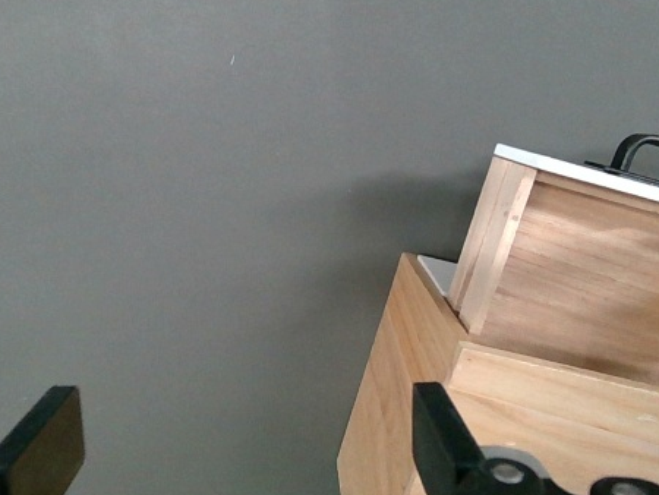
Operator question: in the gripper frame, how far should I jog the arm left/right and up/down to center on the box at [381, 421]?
right by 3.8 inches, down by 6.3 inches
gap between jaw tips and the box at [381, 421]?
14.9 inches
